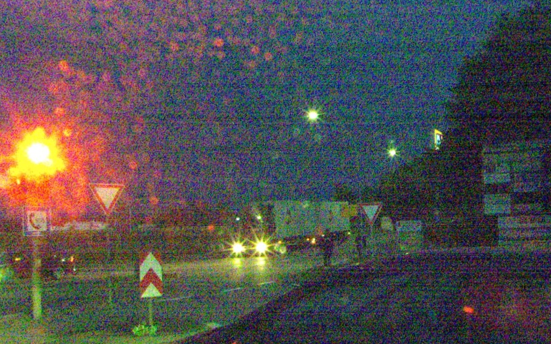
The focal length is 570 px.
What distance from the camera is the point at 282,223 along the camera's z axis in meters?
44.1

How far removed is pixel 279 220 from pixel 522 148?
2251cm

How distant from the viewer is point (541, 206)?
23.5m

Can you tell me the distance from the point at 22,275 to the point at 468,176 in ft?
66.6

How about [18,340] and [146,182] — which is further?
[146,182]

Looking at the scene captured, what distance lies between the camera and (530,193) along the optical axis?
83.6 feet

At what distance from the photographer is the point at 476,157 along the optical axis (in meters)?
27.9

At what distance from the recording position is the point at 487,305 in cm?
220

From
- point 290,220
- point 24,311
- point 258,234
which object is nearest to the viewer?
point 24,311

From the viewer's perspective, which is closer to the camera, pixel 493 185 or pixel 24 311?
pixel 24 311

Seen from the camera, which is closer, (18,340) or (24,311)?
(18,340)

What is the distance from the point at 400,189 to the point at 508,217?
984 inches

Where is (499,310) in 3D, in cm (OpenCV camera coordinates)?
(93, 55, 226)

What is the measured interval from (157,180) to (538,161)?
16913 mm

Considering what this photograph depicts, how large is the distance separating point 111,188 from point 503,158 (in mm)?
17515

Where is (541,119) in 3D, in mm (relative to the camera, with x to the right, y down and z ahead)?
(11278, -2164, 23647)

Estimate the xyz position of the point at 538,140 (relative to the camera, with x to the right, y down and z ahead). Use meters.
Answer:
(11.20, -1.30, 23.73)

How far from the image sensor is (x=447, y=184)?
1125 inches

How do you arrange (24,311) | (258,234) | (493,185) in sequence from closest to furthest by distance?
(24,311) → (493,185) → (258,234)

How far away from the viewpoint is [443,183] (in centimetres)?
2835

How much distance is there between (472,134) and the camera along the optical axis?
2566 cm

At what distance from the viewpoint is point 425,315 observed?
8.97 ft

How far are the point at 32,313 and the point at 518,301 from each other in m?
12.2
